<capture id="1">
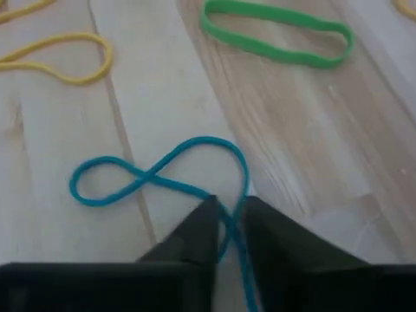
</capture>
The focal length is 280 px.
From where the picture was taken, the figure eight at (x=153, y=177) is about 113 mm away.
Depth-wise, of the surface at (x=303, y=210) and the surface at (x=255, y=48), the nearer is the surface at (x=303, y=210).
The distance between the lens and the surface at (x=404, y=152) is 117 mm.
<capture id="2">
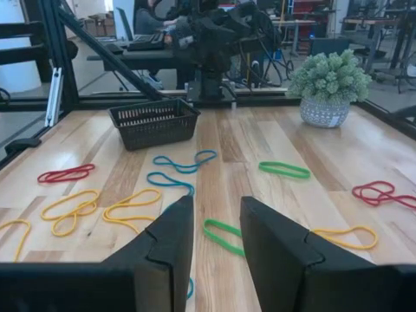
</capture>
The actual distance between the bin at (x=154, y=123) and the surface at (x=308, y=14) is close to 4606 mm.
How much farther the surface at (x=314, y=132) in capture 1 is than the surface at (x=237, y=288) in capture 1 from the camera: 21 mm.
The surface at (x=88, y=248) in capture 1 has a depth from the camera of 107 mm.
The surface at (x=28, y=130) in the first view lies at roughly 123 mm from the camera.
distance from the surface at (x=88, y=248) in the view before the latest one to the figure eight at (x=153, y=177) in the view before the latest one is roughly 37 mm
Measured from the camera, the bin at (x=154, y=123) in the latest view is 487 mm away.
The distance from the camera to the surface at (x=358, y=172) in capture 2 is 437 mm.
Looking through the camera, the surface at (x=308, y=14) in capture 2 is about 4289 mm away.
